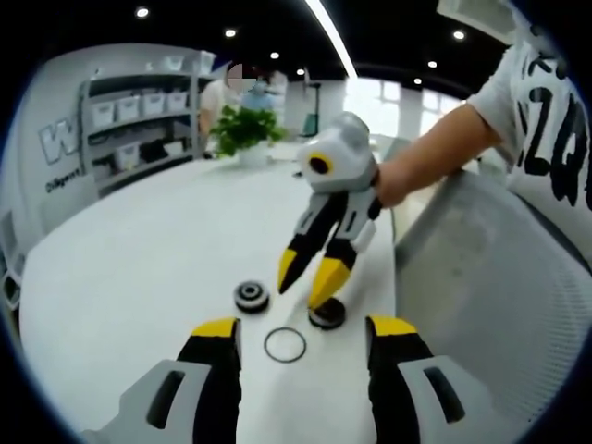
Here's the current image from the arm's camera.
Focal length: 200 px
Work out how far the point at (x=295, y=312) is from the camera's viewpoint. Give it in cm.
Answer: 22.1
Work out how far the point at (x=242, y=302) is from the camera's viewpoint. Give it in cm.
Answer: 20.7
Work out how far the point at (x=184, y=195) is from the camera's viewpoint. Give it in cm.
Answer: 56.4
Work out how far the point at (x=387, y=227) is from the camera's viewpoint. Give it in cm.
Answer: 41.0
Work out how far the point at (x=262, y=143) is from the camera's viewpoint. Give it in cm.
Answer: 83.8
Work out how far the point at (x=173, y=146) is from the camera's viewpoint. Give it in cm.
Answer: 201.2
